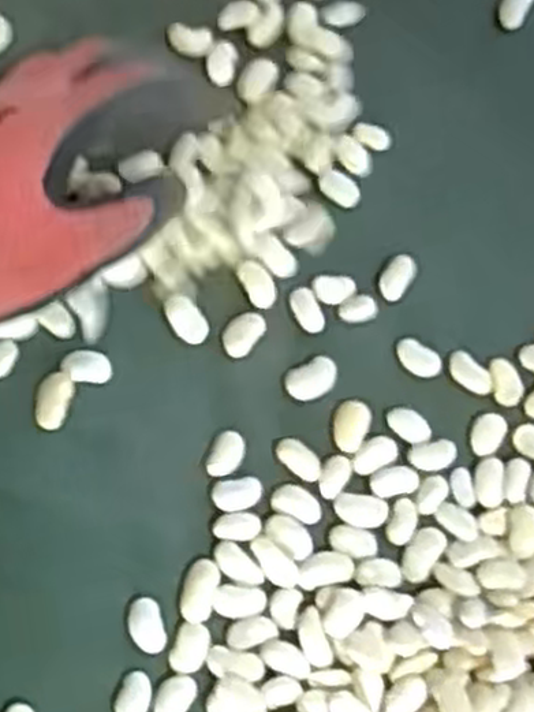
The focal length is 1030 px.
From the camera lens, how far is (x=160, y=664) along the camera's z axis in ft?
1.38

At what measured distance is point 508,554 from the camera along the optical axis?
44.3cm

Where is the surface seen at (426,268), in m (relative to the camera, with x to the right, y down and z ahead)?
(0.071, -0.039, 0.466)

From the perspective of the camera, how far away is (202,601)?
42.7 centimetres

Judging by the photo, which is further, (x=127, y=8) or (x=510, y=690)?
(x=127, y=8)

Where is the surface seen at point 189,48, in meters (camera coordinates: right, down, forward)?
(-0.036, -0.141, 0.469)

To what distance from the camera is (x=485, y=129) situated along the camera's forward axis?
0.48m

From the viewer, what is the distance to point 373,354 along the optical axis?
17.94 inches

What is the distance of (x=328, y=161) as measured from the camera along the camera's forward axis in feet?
1.54

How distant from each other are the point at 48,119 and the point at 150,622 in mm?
205

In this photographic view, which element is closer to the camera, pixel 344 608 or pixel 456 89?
pixel 344 608

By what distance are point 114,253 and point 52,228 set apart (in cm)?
2.4

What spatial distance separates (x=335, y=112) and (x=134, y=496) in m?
0.20

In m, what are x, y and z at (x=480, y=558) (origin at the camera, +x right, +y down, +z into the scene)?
(0.088, 0.084, 0.440)

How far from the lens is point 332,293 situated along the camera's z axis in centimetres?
45.8

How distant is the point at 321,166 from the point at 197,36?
0.275 ft

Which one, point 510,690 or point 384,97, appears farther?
point 384,97

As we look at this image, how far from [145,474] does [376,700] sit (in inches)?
5.12

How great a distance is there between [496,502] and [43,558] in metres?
0.19

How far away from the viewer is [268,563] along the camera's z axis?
43.2 cm

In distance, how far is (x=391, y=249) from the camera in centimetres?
46.7
